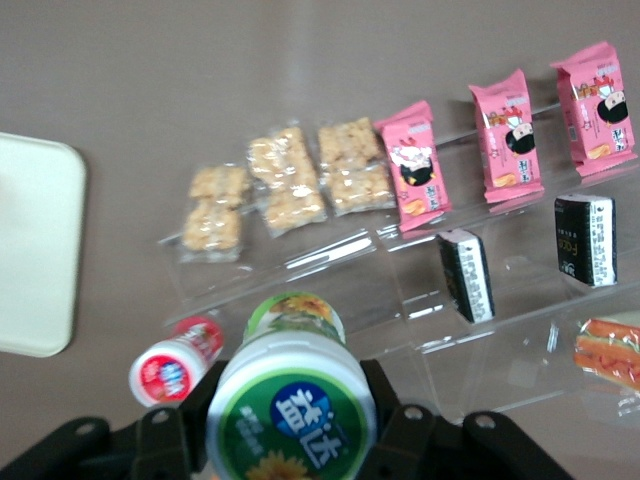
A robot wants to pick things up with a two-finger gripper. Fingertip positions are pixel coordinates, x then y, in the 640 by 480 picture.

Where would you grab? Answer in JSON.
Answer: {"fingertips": [[435, 289], [490, 263]]}

